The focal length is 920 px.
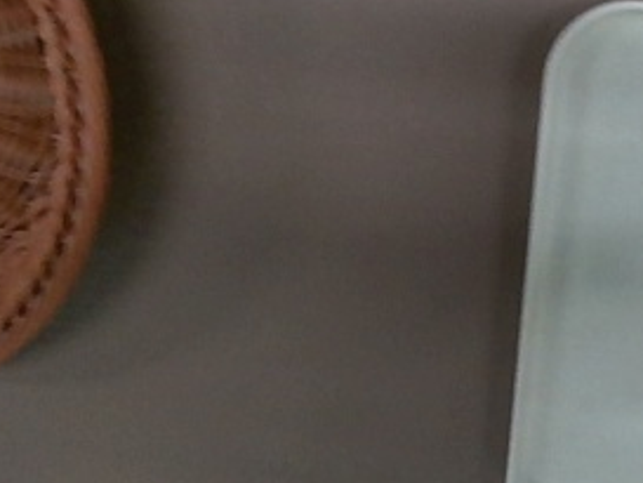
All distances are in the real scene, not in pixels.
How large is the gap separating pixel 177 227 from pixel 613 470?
23.8 cm

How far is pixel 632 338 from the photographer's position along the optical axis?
40.4 centimetres

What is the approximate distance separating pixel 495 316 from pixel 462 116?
0.10 m

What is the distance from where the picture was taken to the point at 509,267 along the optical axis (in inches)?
15.97

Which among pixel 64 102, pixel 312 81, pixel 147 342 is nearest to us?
pixel 64 102

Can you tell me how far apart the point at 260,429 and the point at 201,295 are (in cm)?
7.7

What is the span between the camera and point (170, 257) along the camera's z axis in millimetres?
442

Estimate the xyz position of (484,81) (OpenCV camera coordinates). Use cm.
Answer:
(6.8, -6.7, 37.6)

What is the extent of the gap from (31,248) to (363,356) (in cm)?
15.2

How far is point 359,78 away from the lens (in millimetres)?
389

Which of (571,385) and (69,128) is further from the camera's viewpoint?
(571,385)

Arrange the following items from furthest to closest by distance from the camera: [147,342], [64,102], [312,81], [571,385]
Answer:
[147,342] > [571,385] > [312,81] > [64,102]

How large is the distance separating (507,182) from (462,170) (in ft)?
0.07

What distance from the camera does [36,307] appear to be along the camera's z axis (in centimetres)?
39.7

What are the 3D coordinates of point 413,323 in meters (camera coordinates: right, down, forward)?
(0.044, 0.038, 0.427)

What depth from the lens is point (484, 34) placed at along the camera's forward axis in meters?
0.37

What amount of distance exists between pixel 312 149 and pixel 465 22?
87 millimetres

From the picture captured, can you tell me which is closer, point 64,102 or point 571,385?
point 64,102

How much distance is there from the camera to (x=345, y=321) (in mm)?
435

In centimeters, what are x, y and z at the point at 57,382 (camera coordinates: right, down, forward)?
(-12.7, 7.0, 48.5)

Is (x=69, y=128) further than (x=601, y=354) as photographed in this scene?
No

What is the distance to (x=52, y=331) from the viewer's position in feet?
1.55

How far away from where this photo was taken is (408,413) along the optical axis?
44.7 centimetres
